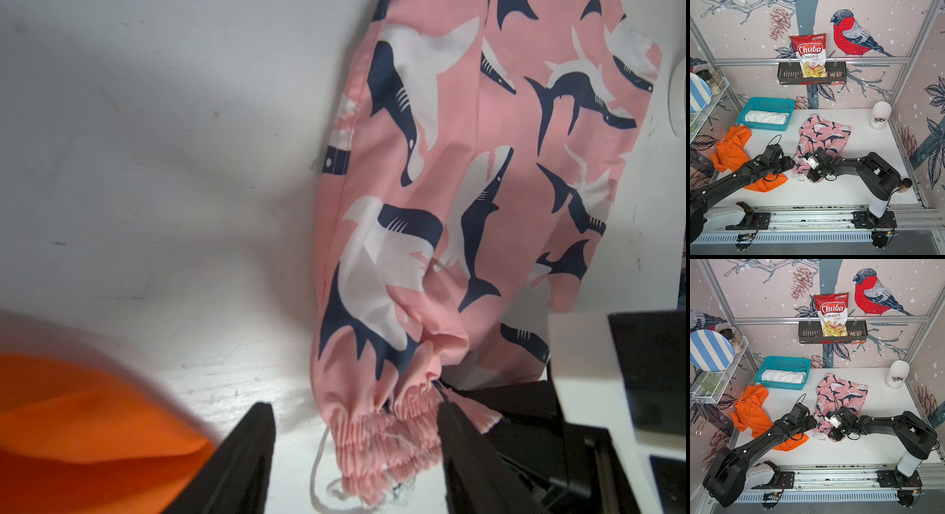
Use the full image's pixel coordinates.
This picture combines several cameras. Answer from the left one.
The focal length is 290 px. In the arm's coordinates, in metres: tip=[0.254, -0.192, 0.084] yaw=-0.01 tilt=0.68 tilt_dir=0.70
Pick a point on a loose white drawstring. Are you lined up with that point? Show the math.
Loose white drawstring: at (313, 477)
Where the gripper would land if lowered vertically: (310, 364)
Offset right in the image ≈ 0.012 m
Offset up in the image ≈ -0.075 m
Image right, in the arm's axes = (cos(yaw), sin(yaw)) = (cos(-0.01), sin(-0.01)) = (1.000, -0.010)
Image up, in the arm's axes = (-sin(yaw), cos(yaw)) = (0.010, 1.000)
Move = offset right × image right + offset up × image up = 0.012 × (1.000, -0.010) + (-0.075) × (0.010, 1.000) = (0.011, -0.075) m
Target = tip + move = (0.254, -0.192) + (0.011, -0.075) = (0.265, -0.267) m
Length of the move = √(0.011² + (-0.075)²) = 0.076 m
Lined up (within 0.02 m)? 0.076 ≥ 0.02, so no
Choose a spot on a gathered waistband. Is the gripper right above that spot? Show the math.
Gathered waistband: at (380, 427)
Where the gripper would land if lowered vertically: (310, 364)
Offset right in the image ≈ 0.031 m
Offset up in the image ≈ -0.033 m
Image right, in the arm's axes = (cos(yaw), sin(yaw)) = (cos(-0.01), sin(-0.01)) = (1.000, -0.010)
Image up, in the arm's axes = (-sin(yaw), cos(yaw)) = (0.010, 1.000)
Move = offset right × image right + offset up × image up = 0.031 × (1.000, -0.010) + (-0.033) × (0.010, 1.000) = (0.031, -0.033) m
Target = tip + move = (0.254, -0.192) + (0.031, -0.033) = (0.285, -0.225) m
Length of the move = √(0.031² + (-0.033)²) = 0.045 m
Lined up (within 0.02 m)? 0.045 ≥ 0.02, so no
